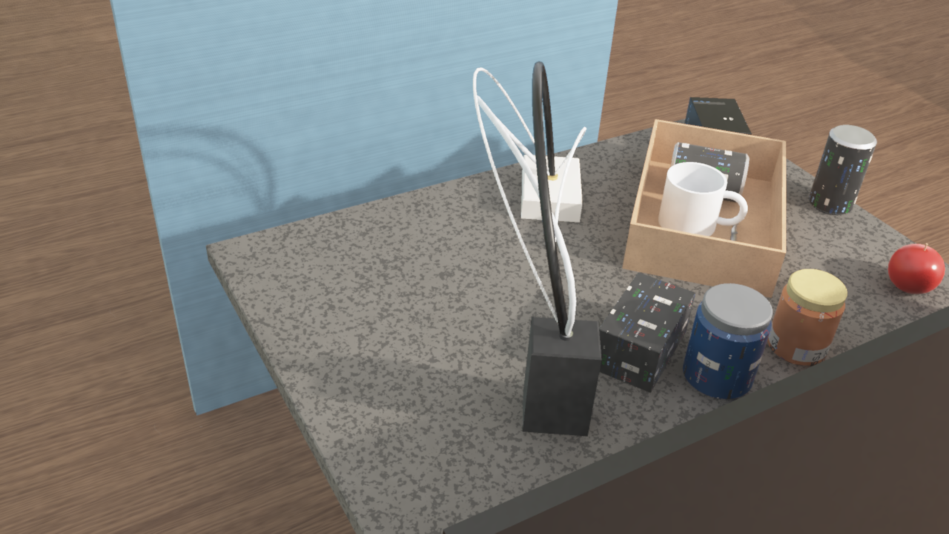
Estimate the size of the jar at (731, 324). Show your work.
Physical span ≈ 13.3 cm
Opposite edges: (709, 395), (744, 285)
Span in pixels = sqrt((744 - 709)^2 + (395 - 285)^2) = 115 px
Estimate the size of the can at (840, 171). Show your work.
Physical span ≈ 13.4 cm
Opposite edges: (827, 213), (856, 126)
Span in pixels = sqrt((856 - 827)^2 + (213 - 126)^2) = 92 px
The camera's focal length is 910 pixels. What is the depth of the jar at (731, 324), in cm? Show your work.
Depth = focal length * physical span / span in pixels = 910 * 13.3 / 115 = 105.2 cm
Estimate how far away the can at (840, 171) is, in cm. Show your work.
Depth = focal length * physical span / span in pixels = 910 * 13.4 / 92 = 132.5 cm
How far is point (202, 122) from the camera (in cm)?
150.0
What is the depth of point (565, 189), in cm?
133.7
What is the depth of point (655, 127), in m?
1.416
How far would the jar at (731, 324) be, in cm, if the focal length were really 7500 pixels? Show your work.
Depth = focal length * physical span / span in pixels = 7500 * 13.3 / 115 = 867.4 cm
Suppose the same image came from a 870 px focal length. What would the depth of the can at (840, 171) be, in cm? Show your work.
Depth = focal length * physical span / span in pixels = 870 * 13.4 / 92 = 126.7 cm
